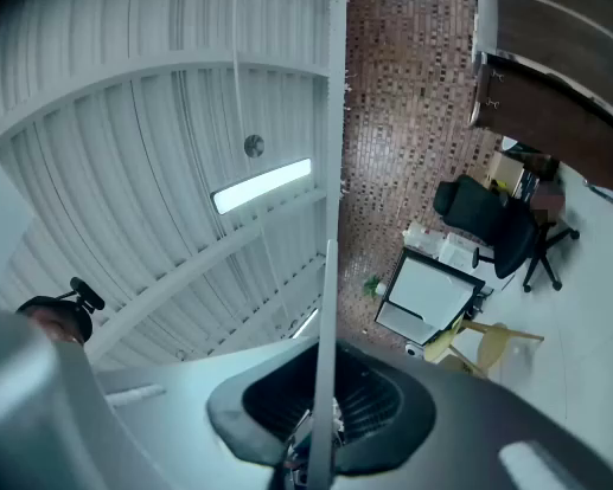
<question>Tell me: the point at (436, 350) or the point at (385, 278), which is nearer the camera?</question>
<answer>The point at (436, 350).</answer>
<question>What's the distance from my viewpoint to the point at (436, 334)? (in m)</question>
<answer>0.89 m.</answer>
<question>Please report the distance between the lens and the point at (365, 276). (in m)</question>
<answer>2.92 m.</answer>
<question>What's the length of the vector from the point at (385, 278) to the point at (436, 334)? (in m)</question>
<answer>1.82 m.</answer>
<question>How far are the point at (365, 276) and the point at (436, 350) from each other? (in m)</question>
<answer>2.12 m.</answer>
